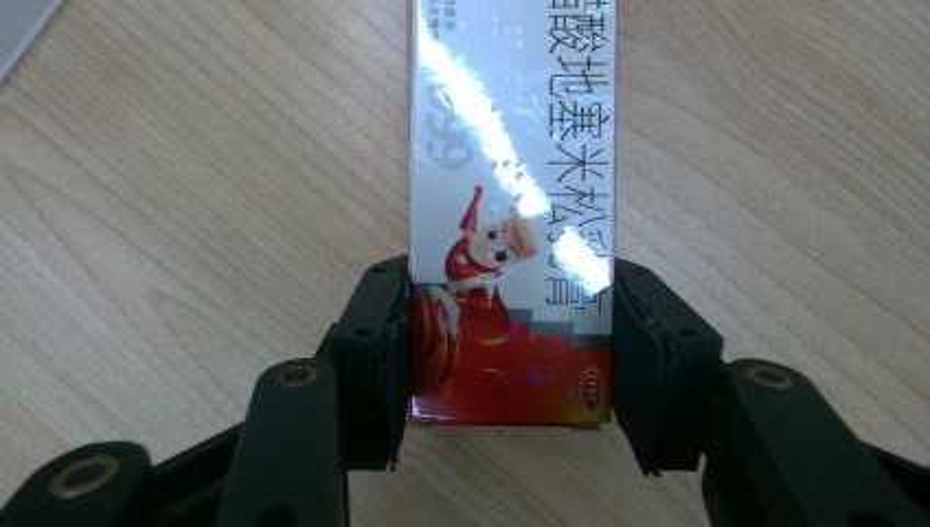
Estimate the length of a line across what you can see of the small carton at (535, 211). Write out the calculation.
Actual span ≈ 3.8 cm
Edges: (411, 211), (613, 211)
Span in the image = 613 − 411 = 202 px
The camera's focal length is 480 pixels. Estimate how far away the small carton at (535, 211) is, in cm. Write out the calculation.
Depth = focal length × actual span / span in the image = 480 × 3.8 / 202 = 9.0 cm
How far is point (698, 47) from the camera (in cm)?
11.8
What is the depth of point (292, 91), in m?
0.12
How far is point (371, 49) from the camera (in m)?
0.12
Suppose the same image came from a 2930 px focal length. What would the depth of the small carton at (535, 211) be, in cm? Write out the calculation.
Depth = focal length × actual span / span in the image = 2930 × 3.8 / 202 = 55.1 cm
